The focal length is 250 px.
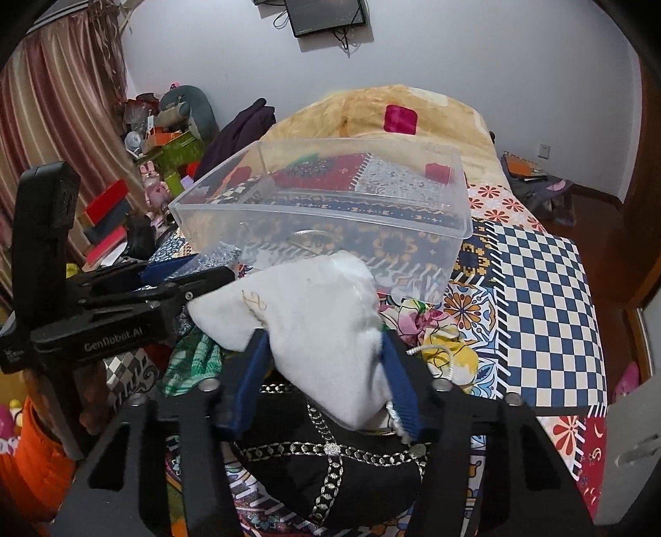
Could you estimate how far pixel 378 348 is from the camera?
0.100m

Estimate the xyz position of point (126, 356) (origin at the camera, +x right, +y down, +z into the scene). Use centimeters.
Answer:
(-19.5, 8.2, 18.8)

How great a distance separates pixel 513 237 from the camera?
0.216 meters

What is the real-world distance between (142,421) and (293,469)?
70 mm

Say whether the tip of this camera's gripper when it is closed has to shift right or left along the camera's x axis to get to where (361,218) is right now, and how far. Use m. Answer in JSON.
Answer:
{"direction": "right", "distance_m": 0.022}

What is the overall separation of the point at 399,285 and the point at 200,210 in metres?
0.173

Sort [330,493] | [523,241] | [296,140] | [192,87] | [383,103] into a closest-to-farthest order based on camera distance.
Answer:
[330,493] < [523,241] < [296,140] < [383,103] < [192,87]

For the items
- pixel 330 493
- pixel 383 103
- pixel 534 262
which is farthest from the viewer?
pixel 383 103

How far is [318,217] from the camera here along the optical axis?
0.159 metres

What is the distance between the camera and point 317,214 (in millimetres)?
158

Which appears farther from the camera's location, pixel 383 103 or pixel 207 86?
pixel 207 86

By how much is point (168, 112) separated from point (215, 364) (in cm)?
196.4

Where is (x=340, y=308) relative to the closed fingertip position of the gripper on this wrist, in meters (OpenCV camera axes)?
(0.006, -0.022, -0.020)

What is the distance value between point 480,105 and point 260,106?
1160mm

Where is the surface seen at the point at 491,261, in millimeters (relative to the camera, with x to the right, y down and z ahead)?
(157, -11, 201)

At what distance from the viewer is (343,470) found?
3.54 inches

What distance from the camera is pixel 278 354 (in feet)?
0.340

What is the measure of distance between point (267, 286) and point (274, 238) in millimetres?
74

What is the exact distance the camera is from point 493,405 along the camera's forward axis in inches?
2.47

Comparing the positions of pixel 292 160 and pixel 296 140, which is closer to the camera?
pixel 296 140

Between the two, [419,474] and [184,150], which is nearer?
[419,474]

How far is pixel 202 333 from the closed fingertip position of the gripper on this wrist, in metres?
0.075

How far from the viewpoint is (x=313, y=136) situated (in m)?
0.627

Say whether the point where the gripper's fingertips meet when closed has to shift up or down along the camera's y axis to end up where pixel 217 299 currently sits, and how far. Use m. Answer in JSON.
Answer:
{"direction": "up", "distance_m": 0.023}

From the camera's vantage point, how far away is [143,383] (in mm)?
166

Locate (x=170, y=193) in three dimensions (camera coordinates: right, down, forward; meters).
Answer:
(-0.712, -0.378, 1.000)
